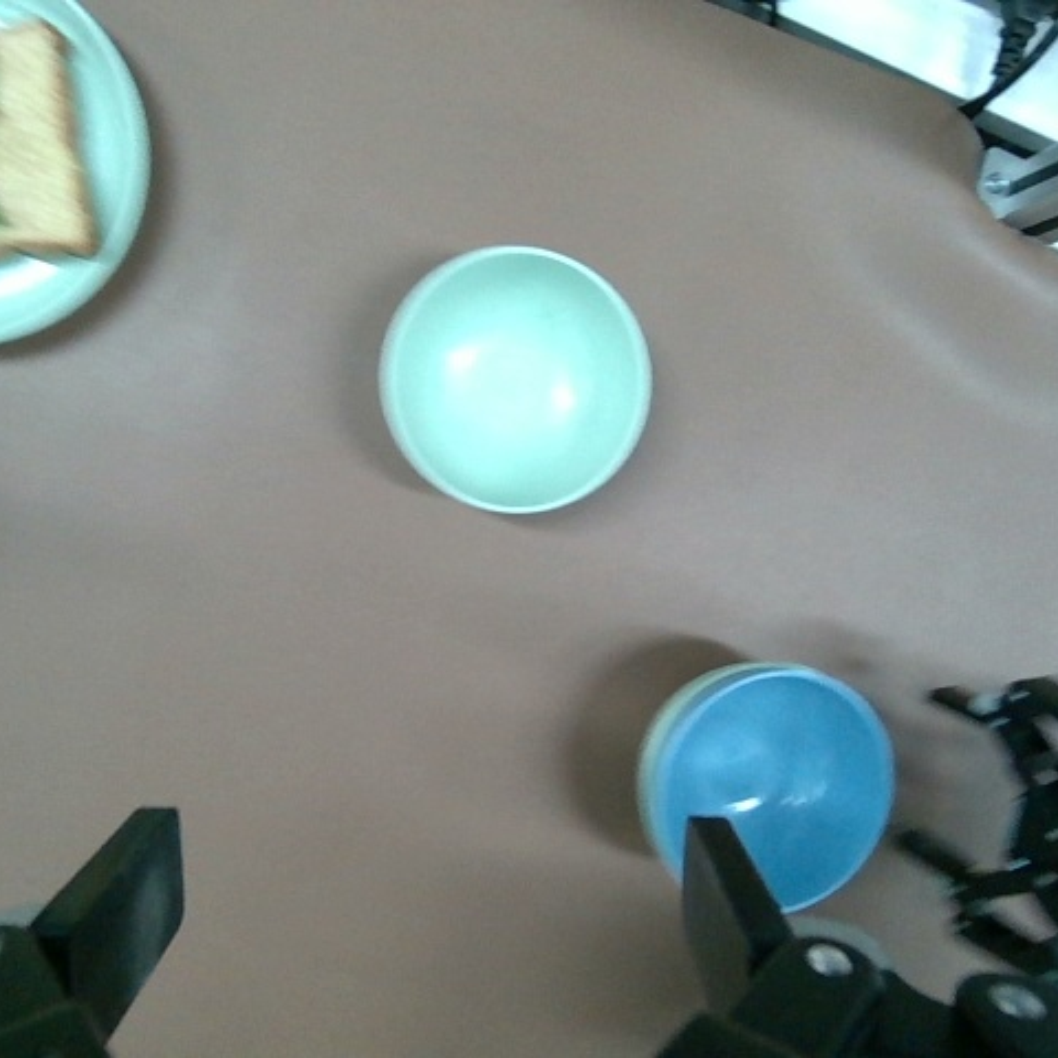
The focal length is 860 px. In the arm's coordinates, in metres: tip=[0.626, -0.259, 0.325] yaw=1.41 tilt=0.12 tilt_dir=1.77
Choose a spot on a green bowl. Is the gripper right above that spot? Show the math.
Green bowl: at (657, 761)
Where the gripper would land: (404, 622)
Offset right in the picture ≈ 0.130 m
Offset up in the picture ≈ -0.071 m
Picture right, in the arm's axes = (cos(yaw), sin(yaw)) = (cos(1.41), sin(1.41)) = (0.160, 0.987)
Picture up, in the arm's axes = (-sin(yaw), cos(yaw)) = (-0.987, 0.160)
Move = offset right × picture right + offset up × picture up = 0.130 × (0.160, 0.987) + (-0.071) × (-0.987, 0.160) = (0.091, 0.117) m
New position = tip + move = (0.626, -0.259) + (0.091, 0.117) = (0.717, -0.142) m
Length of the move = √(0.091² + 0.117²) = 0.148 m
Lined up (within 0.02 m)? 0.148 ≥ 0.02, so no
